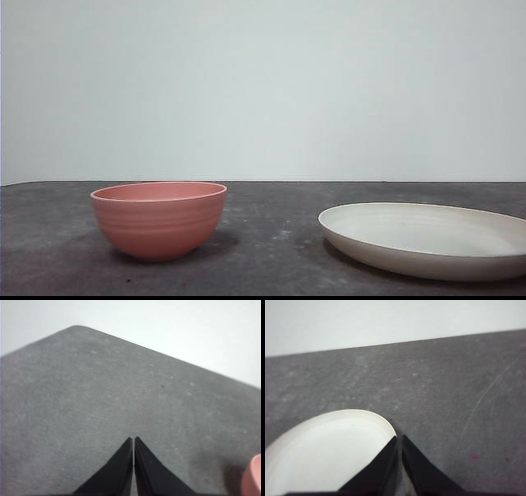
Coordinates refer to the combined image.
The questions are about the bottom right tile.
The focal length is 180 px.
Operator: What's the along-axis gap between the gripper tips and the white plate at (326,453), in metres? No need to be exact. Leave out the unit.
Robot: 0.12
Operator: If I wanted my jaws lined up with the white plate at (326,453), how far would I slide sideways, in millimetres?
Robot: 109 left
